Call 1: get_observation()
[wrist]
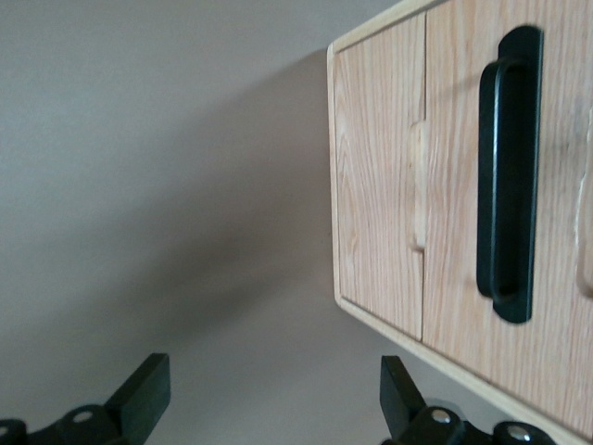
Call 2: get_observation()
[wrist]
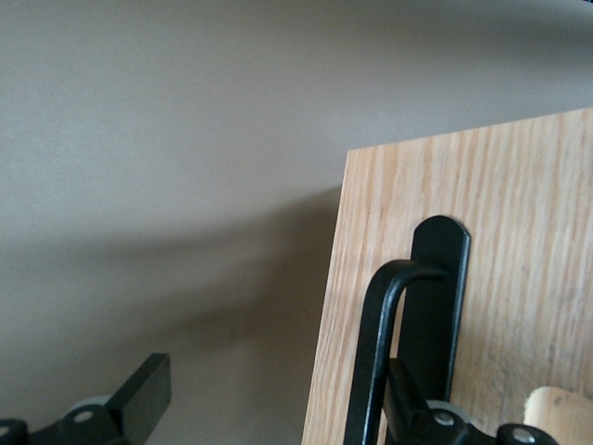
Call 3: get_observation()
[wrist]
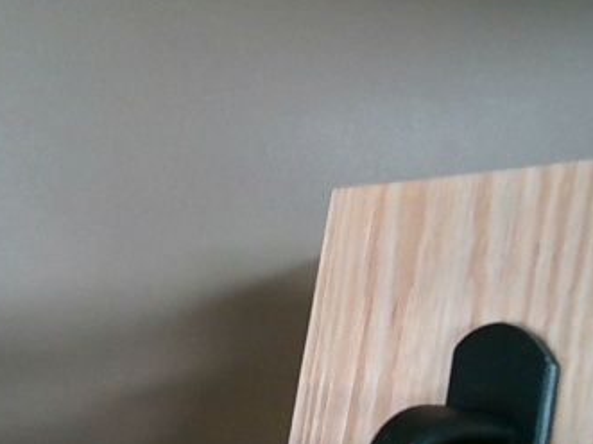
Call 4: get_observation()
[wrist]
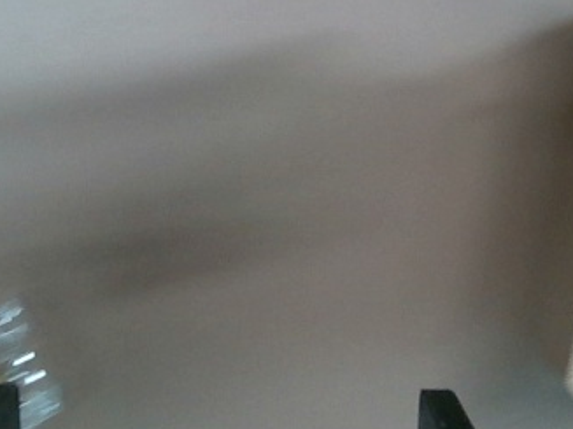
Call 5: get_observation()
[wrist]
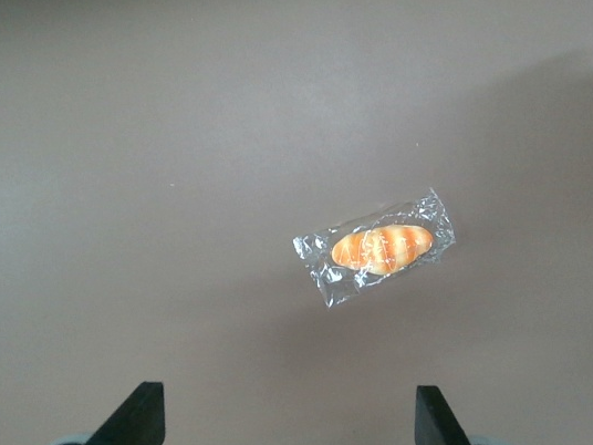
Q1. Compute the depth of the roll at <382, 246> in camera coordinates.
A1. 55.1 centimeters.

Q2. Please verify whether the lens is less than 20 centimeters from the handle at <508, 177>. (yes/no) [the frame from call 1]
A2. No.

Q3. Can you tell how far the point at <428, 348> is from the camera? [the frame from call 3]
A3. 18.9 centimeters.

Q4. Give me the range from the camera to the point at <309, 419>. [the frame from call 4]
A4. 51.2 centimeters.

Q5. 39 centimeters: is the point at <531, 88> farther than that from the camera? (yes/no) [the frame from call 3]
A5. Yes.

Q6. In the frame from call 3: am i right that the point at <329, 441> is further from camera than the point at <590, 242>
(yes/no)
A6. Yes.

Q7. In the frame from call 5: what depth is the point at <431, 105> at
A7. 55.2 centimeters.

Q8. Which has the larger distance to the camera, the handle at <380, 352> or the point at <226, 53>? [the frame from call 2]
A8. The point at <226, 53>.

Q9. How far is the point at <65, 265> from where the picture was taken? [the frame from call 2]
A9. 30.3 centimeters.

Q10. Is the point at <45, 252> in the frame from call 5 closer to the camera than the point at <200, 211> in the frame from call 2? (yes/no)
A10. No.

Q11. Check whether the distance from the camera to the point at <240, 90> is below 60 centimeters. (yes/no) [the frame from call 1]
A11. Yes.

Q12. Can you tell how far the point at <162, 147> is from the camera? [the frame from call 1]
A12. 38.0 centimeters.

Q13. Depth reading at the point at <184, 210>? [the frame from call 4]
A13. 44.3 centimeters.

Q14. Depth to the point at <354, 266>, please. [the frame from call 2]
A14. 22.1 centimeters.

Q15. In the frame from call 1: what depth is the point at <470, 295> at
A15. 30.6 centimeters.

